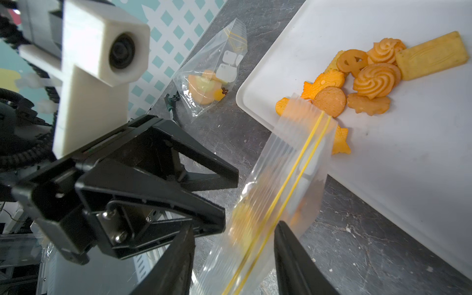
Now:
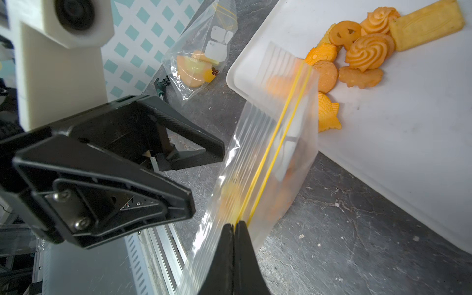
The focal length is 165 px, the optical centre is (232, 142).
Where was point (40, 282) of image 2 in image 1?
[45, 293]
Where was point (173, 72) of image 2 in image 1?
[184, 90]
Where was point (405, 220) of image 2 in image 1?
[418, 249]
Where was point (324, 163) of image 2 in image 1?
[334, 187]
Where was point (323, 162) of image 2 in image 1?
[333, 185]
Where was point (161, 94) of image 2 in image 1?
[170, 110]
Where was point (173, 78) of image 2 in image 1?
[184, 96]
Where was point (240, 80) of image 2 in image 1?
[248, 99]
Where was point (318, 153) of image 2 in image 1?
[328, 176]
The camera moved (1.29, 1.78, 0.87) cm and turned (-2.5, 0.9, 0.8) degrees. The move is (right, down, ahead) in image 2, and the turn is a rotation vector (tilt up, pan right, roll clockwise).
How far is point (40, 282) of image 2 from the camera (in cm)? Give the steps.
Match in image 1: (45, 293)
Lens distortion: small, but non-square pixels can throw off triangulation
Estimated depth ≈ 50.0 cm
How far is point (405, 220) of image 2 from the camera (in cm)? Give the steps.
Match in image 1: (418, 249)
Lens distortion: small, but non-square pixels can throw off triangulation
Estimated depth ≈ 16.1 cm
